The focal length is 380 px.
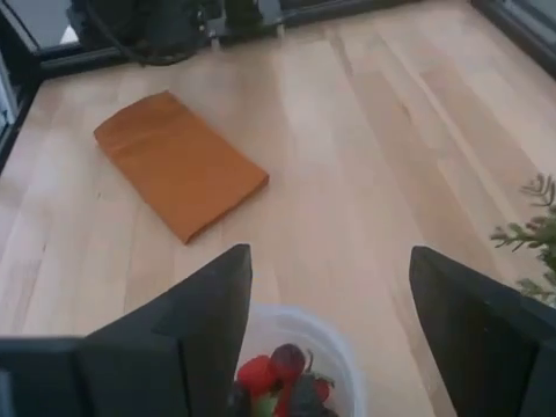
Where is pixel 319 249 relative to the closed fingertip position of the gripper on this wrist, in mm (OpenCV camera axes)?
(22, 20, 241)

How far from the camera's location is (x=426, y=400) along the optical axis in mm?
258

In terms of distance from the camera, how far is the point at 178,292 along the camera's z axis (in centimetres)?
7.4

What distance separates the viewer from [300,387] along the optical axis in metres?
0.240

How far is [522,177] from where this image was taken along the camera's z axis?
0.362m

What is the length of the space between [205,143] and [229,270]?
1.281 feet

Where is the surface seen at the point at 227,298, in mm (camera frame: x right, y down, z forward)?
(-11, 19, 80)

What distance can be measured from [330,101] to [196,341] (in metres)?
0.458

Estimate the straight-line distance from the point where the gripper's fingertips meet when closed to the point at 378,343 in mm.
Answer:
209

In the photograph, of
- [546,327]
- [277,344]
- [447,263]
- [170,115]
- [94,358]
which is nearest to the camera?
[94,358]

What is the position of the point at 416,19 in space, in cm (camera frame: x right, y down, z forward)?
(21.8, -29.9, 57.7)

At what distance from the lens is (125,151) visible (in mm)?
470

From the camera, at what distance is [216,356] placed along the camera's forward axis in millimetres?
75

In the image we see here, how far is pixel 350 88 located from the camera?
49.5cm

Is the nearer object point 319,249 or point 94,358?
point 94,358

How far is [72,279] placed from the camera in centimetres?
37.5

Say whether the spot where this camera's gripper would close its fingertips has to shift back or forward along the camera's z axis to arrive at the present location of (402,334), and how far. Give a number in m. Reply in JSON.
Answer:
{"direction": "forward", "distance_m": 0.181}

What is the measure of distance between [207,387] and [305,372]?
0.640 ft

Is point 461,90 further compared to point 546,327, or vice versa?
point 461,90

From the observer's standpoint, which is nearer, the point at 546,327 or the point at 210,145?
the point at 546,327

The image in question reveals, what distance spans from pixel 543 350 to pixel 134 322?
0.065m

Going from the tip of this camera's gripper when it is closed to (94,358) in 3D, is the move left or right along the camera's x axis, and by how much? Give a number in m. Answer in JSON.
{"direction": "left", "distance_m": 0.034}

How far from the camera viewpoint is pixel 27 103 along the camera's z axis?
0.591m

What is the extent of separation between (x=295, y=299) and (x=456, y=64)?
391 mm

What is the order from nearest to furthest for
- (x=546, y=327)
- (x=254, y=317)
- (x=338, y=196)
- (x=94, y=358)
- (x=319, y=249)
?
1. (x=94, y=358)
2. (x=546, y=327)
3. (x=254, y=317)
4. (x=319, y=249)
5. (x=338, y=196)

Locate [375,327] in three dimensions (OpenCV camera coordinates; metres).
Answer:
(0.078, 0.094, 0.296)

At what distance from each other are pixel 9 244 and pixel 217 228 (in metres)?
0.229
